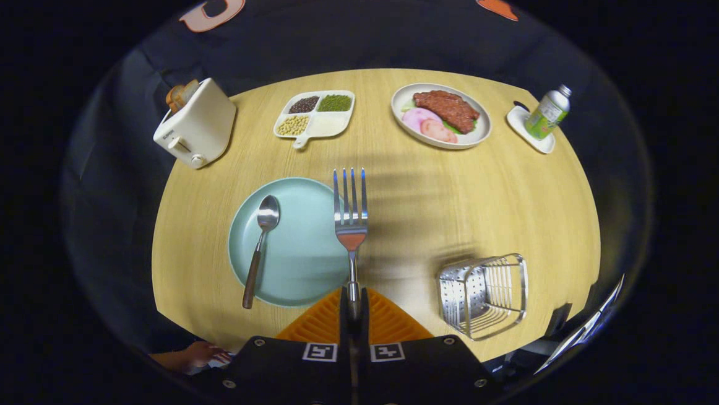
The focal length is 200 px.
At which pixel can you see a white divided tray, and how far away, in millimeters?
[316, 116], 375 millimeters

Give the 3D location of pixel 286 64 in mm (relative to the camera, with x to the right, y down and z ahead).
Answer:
(-248, -549, 507)

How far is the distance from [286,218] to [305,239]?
4.9cm

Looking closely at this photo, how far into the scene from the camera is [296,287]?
255 mm

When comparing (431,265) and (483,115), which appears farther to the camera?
(483,115)

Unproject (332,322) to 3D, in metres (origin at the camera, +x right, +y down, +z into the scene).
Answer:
(-0.014, 0.074, 0.090)

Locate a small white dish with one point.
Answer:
(543, 144)

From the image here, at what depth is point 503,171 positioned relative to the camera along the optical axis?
0.959ft

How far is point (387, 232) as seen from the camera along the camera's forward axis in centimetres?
28.1

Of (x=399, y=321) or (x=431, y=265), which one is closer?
(x=399, y=321)

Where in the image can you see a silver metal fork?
[350,222]

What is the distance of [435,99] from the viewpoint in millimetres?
338

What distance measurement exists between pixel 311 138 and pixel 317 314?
352 mm

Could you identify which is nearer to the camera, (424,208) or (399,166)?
(424,208)

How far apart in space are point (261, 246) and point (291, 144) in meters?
0.227

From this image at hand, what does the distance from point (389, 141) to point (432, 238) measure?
20.3 centimetres

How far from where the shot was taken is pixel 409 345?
0.062 m

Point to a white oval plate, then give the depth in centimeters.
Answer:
(441, 114), 33.1 centimeters

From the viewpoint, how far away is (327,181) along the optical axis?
0.326 metres

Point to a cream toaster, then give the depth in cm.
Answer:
[197, 126], 27.2 cm

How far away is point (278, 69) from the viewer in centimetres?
52.5

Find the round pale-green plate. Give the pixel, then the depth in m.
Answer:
(300,268), 0.268 m

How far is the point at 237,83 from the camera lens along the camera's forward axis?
0.573 meters
